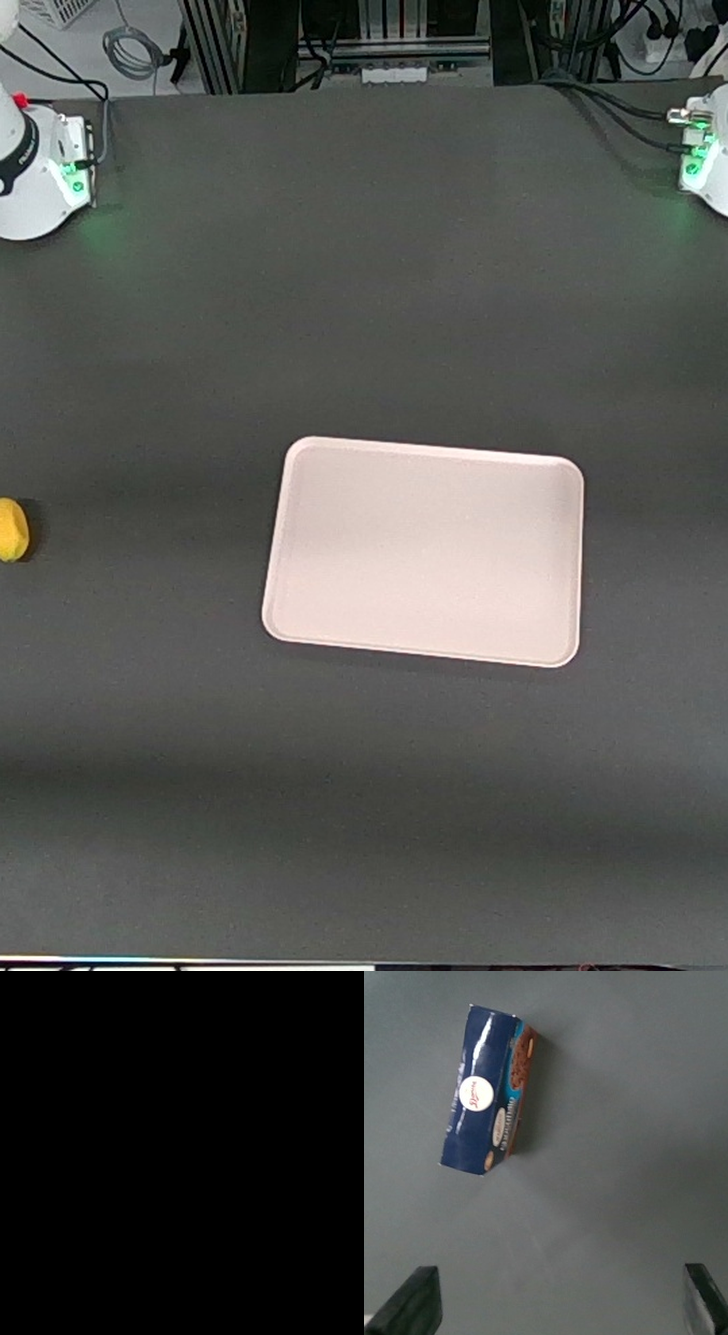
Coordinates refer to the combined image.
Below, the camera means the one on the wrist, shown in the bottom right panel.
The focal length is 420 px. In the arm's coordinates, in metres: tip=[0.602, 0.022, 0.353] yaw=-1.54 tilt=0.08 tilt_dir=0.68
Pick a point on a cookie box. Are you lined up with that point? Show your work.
Cookie box: at (489, 1104)
Spot straight below the gripper: (591, 1145)
Offset right in the image ≈ -0.089 m
Offset up in the image ≈ 0.055 m
Image right, in the arm's axes = (cos(yaw), sin(yaw)) = (cos(-1.54), sin(-1.54)) = (0.031, -1.000)
Image up, in the arm's axes = (-sin(yaw), cos(yaw)) = (1.000, 0.031)
Move = offset right × image right + offset up × image up = -0.089 × (0.031, -1.000) + 0.055 × (1.000, 0.031) = (0.052, 0.091) m
Goal = tip + move = (0.602, 0.022) + (0.052, 0.091) = (0.654, 0.113) m
Length of the move = √(0.052² + 0.091²) = 0.105 m
Lined up (within 0.02 m)? 0.105 ≥ 0.02, so no
